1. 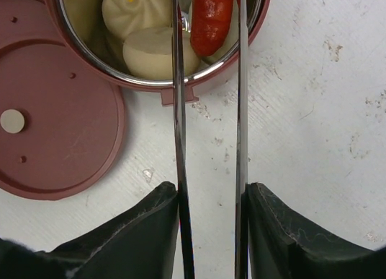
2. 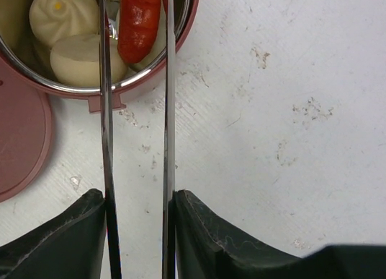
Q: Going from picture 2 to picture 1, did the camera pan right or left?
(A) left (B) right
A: A
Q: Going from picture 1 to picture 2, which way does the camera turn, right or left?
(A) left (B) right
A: B
